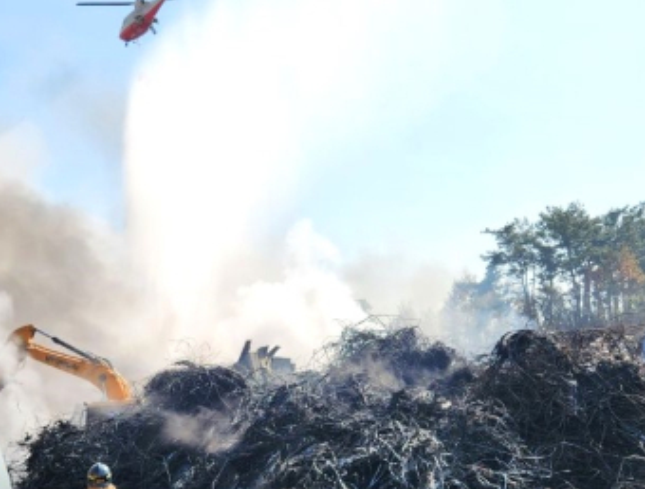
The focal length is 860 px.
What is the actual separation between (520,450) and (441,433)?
799 millimetres

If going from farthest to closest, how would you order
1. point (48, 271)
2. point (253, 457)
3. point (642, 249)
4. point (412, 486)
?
point (642, 249)
point (48, 271)
point (253, 457)
point (412, 486)

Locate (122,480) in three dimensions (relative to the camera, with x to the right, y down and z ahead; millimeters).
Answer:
(-2162, 2555, 9212)

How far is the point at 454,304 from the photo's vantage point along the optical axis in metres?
62.8

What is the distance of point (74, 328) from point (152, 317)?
2745 mm

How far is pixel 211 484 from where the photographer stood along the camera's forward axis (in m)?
8.66

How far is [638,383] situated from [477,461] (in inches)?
76.3

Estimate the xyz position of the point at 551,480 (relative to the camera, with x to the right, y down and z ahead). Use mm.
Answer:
(2065, 2133, 7599)

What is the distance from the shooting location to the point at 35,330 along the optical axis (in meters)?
12.0

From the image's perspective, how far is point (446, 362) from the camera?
11.0 m

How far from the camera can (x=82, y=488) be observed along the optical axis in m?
9.10

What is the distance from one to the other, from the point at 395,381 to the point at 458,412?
2294mm

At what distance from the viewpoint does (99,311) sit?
99.1 ft

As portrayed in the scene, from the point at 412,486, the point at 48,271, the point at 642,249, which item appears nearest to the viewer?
the point at 412,486

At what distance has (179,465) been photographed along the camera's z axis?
9294 millimetres

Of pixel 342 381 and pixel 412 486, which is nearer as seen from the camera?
pixel 412 486

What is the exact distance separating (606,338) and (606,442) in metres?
1.54

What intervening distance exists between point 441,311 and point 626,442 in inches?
2106

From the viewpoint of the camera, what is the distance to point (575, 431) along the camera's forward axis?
8168mm

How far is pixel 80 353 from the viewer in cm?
1209

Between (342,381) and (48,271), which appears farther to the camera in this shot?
(48,271)

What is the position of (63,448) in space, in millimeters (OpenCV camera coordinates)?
(-2894, 2286, 9588)

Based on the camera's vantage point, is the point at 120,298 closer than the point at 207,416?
No
